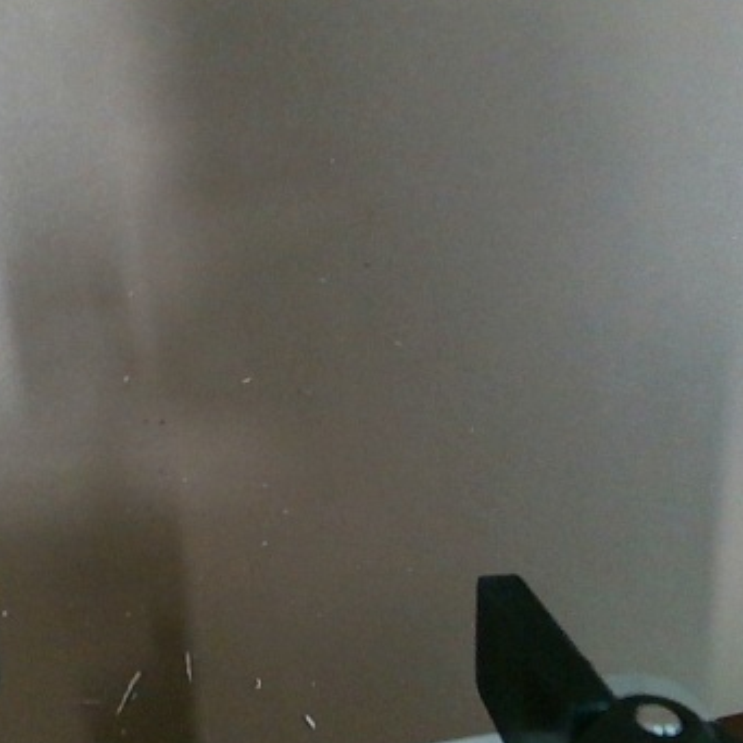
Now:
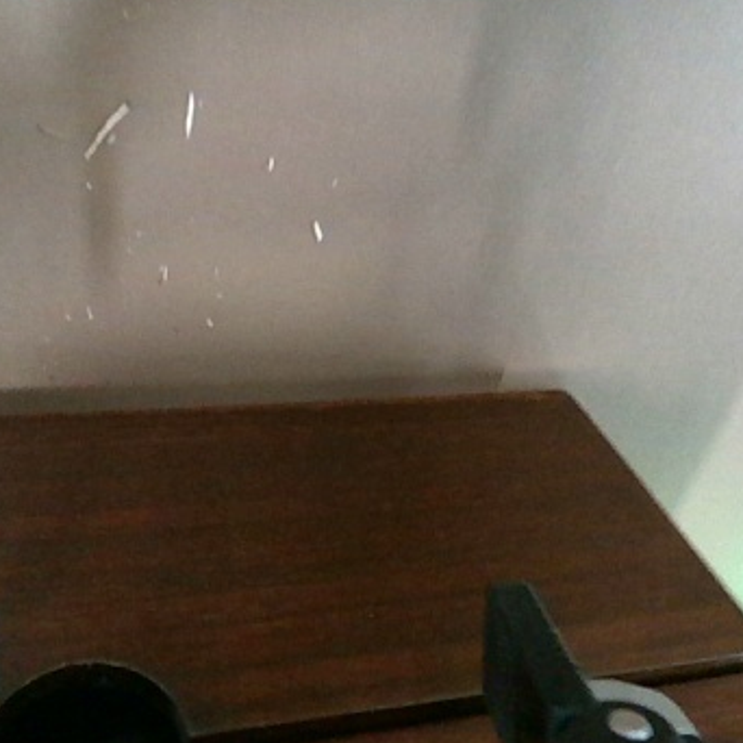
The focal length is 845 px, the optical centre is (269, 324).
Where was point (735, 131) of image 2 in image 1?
[638, 568]
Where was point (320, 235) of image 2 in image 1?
[315, 725]
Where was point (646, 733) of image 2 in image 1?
on the gripper
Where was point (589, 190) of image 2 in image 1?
hidden
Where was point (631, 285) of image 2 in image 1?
hidden
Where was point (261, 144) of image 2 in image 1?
[250, 673]
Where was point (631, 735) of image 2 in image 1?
on the gripper
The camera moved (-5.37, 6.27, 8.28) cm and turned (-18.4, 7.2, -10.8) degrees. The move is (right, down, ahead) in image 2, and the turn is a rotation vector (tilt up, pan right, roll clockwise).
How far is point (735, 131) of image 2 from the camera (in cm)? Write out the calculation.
In image 1: (638, 568)
Lens distortion: small
Corrected for the turn = (638, 568) rotated by (18.4, -7.2, 10.8) degrees = (481, 336)
Disparity in x = 481 - 735 = -254 px
Pixels from centre = 481 - 269 = 212 px
Depth = (focal length * move right - pixels from centre * move ahead) / disparity = (845 * (-5.37) - 212 * 8.28) / (-254) = (-4537.65 - 1755.36) / (-254) = -6293.01 / (-254) = 24.8 cm
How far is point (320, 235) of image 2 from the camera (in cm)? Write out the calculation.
In image 1: (315, 725)
Lens distortion: small
Corrected for the turn = (315, 725) rotated by (18.4, -7.2, 10.8) degrees = (164, 422)
Disparity in y = 422 - 235 = 187 px
Pixels from centre = 422 - 324 = 98 px
Depth = (focal length * move down - pixels from centre * move ahead) / disparity = (845 * 6.27 - 98 * 8.28) / 187 = (5298.15 - 811.44) / 187 = 4486.71 / 187 = 24.0 cm
